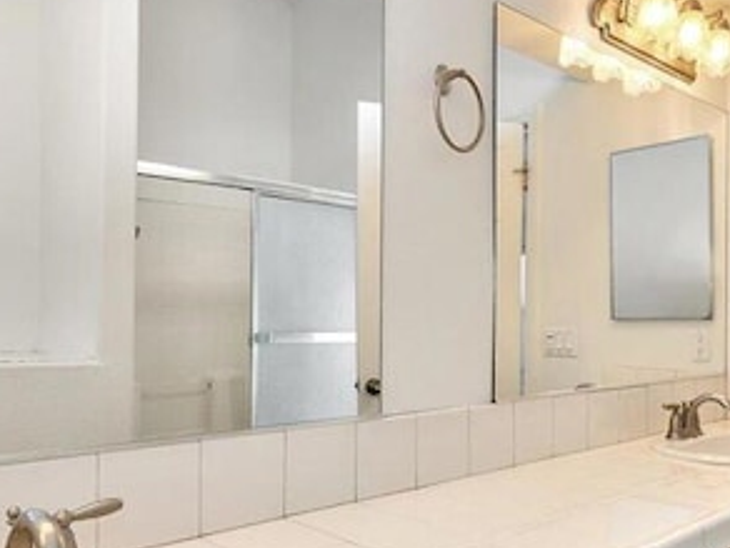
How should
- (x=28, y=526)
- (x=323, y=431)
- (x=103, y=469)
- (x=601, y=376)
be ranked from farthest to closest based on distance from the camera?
(x=601, y=376), (x=323, y=431), (x=103, y=469), (x=28, y=526)

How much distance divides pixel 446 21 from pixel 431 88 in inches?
6.4

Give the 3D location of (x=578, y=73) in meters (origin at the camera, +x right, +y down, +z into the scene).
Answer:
(0.58, -0.53, 1.93)

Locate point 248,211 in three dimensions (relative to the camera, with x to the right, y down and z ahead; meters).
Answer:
(-0.20, -0.10, 1.33)

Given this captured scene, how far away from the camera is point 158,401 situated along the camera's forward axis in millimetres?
1181

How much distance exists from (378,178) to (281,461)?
0.57 metres

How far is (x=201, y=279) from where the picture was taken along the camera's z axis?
127 centimetres

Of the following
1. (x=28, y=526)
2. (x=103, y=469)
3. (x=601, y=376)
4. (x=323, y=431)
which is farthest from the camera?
(x=601, y=376)

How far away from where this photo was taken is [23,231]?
109cm

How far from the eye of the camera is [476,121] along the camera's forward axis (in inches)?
64.2

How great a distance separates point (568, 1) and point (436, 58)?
550mm

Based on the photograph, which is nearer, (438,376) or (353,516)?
(353,516)

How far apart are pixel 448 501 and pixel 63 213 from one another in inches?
31.5

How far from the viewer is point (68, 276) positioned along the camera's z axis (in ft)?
3.69

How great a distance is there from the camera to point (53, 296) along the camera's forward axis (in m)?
1.11

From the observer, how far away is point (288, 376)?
1317 mm

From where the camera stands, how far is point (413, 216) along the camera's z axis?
1.50 metres

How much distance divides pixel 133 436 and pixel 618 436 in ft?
4.29

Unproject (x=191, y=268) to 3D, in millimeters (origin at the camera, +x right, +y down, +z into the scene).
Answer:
(-281, -3, 1260)

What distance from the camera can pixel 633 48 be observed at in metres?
2.04

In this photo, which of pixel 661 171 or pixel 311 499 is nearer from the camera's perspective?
pixel 311 499

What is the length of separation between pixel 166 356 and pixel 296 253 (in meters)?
0.30
